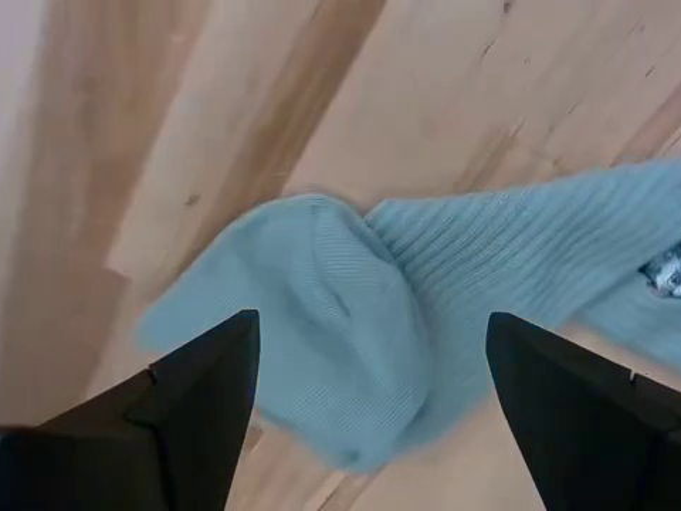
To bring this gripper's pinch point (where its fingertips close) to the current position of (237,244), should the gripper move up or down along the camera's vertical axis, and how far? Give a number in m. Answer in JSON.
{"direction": "up", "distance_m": 0.024}

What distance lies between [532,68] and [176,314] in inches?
5.67

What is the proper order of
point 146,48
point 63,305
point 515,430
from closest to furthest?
1. point 515,430
2. point 146,48
3. point 63,305

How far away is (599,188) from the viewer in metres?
0.149

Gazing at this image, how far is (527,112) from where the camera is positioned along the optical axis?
0.147m

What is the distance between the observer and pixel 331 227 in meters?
0.151

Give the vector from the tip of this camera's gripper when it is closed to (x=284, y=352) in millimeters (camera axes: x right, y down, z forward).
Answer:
(-28, 15, 54)

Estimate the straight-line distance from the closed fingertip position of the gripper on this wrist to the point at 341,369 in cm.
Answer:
5.8

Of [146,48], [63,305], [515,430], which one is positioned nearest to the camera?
[515,430]

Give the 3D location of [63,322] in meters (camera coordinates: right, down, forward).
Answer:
(-0.112, 0.027, 0.181)

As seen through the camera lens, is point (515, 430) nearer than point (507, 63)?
Yes

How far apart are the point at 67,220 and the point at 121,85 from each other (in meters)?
0.054

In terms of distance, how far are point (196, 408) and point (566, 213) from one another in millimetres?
132

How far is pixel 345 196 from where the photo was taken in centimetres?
15.9

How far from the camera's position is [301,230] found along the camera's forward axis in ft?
0.501

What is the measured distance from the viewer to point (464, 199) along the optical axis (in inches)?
5.98

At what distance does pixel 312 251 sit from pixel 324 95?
5.0cm

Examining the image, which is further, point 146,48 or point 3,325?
point 3,325

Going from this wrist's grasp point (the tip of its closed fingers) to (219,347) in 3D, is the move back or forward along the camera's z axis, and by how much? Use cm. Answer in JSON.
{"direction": "back", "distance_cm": 2.7}

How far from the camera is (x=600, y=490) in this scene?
0.068 metres

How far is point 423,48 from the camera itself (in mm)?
140

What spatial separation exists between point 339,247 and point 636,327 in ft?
0.374

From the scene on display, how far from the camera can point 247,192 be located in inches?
6.25

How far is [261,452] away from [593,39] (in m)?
0.202

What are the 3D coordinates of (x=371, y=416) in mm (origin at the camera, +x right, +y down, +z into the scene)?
(11, 59, 168)

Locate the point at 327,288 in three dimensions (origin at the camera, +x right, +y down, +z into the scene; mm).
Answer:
(-5, 11, 155)

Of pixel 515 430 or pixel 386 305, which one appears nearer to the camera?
pixel 515 430
